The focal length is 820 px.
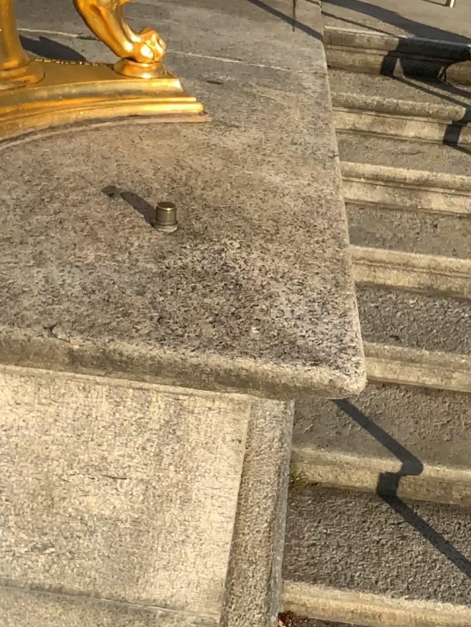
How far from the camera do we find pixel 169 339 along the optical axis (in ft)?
3.01

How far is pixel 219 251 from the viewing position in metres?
1.11

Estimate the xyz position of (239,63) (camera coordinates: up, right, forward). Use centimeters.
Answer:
(65, 1, 212)

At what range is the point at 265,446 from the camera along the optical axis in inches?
50.0

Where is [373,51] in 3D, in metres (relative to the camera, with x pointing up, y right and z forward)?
(0.96, 0.51, 2.99)

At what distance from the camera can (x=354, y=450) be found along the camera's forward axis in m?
2.05

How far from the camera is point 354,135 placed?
9.19ft

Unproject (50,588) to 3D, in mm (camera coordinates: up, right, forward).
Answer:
(-423, -283, 1266)

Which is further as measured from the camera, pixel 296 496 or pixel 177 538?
pixel 296 496

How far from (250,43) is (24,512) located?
1.61m

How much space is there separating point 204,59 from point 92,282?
126 centimetres

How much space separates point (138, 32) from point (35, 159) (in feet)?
1.73

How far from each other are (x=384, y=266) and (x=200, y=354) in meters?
1.57

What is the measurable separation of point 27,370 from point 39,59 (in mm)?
792

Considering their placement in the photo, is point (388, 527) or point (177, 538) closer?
point (177, 538)

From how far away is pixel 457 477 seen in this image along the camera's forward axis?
6.59 ft

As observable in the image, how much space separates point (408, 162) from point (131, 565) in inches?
73.2

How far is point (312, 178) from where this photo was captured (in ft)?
4.65

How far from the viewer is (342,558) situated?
1.85 metres

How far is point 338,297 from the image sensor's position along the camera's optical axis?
1036 mm
